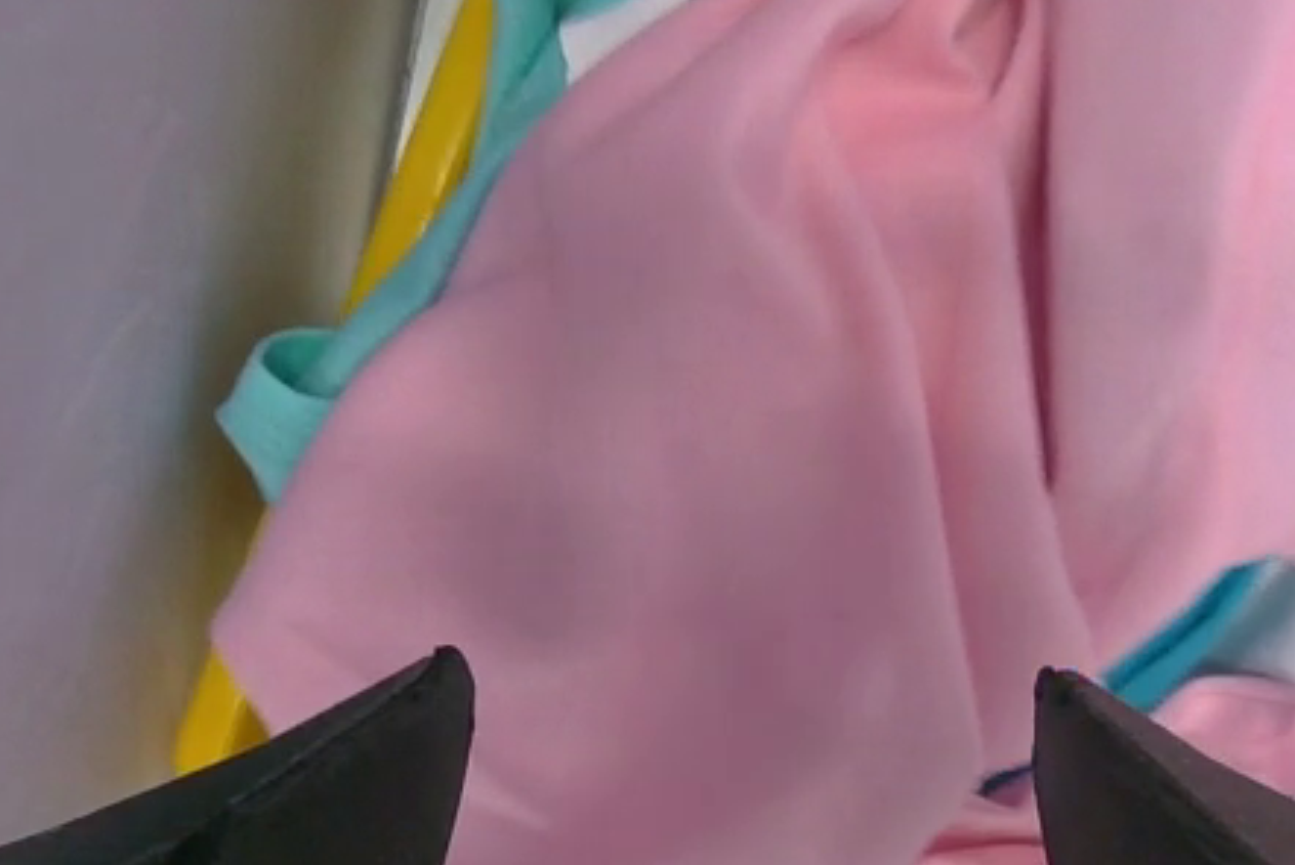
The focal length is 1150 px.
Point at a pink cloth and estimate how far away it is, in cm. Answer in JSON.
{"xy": [1047, 247], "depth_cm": 20.8}
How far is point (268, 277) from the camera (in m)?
0.240
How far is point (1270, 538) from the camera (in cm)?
20.7
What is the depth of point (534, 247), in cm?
20.6
